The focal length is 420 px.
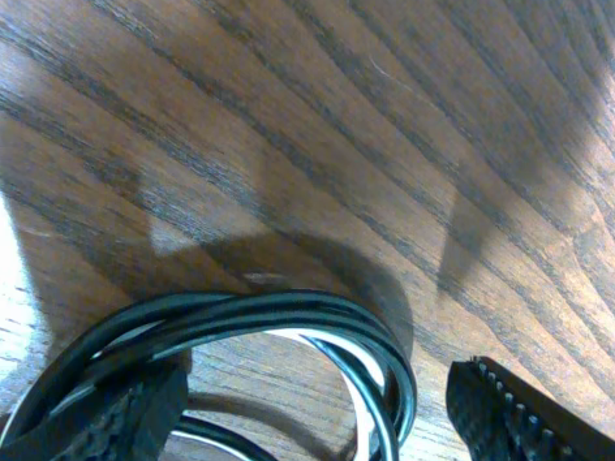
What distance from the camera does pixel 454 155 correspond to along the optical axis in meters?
0.094

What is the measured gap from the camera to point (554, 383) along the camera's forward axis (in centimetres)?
14.7

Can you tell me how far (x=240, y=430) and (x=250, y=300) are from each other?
43mm

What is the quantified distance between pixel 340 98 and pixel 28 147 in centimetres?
5.5

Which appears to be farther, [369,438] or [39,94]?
[369,438]

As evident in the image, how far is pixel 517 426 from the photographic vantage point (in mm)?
75

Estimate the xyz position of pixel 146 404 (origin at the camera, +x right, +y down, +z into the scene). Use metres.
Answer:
(-0.033, 0.036, 0.087)

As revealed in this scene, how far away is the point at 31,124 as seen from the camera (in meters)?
0.069

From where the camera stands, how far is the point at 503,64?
8.8 centimetres

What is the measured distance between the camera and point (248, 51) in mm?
73

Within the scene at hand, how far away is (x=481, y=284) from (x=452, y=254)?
0.62 inches

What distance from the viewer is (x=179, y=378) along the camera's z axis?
0.094 metres

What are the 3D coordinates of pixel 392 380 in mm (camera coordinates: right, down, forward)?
(23, 41, 114)

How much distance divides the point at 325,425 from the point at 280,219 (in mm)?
67

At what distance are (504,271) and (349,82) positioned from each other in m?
0.070

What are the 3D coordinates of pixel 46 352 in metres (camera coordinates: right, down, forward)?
(-0.054, 0.025, 0.087)

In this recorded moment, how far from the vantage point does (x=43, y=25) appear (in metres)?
0.064

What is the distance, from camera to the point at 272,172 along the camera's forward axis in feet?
0.276

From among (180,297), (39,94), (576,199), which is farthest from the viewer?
(576,199)

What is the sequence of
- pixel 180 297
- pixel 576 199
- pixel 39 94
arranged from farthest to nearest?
pixel 576 199 → pixel 180 297 → pixel 39 94

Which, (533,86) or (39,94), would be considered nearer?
(39,94)

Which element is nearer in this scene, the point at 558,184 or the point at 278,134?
the point at 278,134

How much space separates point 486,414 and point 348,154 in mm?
62
